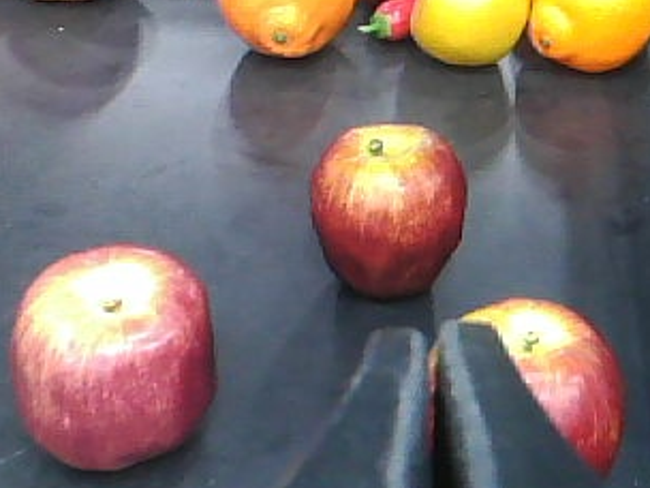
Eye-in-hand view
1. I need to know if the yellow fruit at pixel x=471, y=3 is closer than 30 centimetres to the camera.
nope
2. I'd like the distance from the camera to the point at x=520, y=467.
8.7 centimetres or so.
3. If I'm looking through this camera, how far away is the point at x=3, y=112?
Approximately 66.7 centimetres.
